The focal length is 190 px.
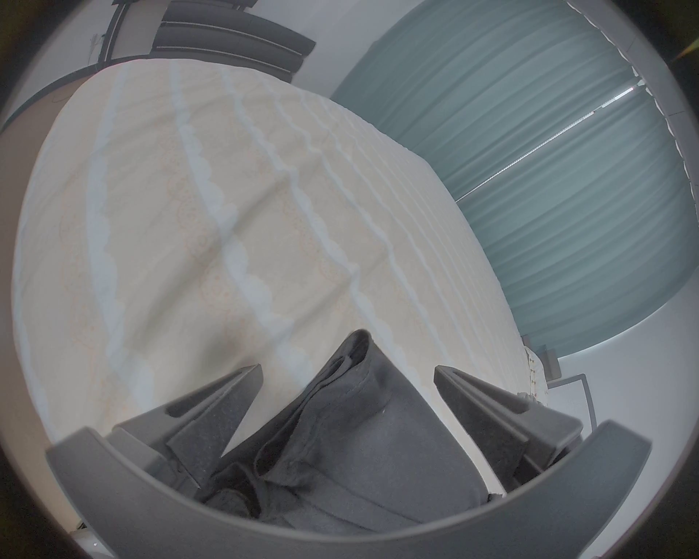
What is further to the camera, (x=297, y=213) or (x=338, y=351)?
(x=297, y=213)

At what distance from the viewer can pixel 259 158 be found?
0.475 ft

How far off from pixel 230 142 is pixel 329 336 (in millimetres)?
189

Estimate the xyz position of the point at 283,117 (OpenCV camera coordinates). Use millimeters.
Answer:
(-91, -226, 204)

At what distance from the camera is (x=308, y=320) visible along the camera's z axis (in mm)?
122

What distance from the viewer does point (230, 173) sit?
0.399 feet

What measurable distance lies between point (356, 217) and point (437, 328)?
0.169m

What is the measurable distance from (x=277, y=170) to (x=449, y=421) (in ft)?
1.057

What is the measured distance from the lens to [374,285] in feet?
0.580

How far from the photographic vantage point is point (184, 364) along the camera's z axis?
0.069 metres

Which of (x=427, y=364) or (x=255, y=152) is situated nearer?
(x=255, y=152)

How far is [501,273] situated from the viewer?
4.047 feet

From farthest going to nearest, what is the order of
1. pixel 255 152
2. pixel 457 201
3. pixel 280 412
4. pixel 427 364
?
pixel 457 201 > pixel 427 364 > pixel 255 152 > pixel 280 412

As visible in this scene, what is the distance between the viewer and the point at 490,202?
1.114 meters

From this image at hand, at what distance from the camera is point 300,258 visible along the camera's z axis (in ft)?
0.450

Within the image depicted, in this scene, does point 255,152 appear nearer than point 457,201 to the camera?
Yes

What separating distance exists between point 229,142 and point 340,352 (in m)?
0.203

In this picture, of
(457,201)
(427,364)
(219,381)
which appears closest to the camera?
(219,381)

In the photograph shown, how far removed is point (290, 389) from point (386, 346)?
8.8cm

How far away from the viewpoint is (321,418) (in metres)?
0.097

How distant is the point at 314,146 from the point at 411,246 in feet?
0.632

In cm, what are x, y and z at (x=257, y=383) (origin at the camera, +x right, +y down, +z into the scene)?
(-4.7, 5.4, 8.5)

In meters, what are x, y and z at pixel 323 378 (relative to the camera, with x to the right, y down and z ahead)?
(-0.016, 0.063, 0.111)
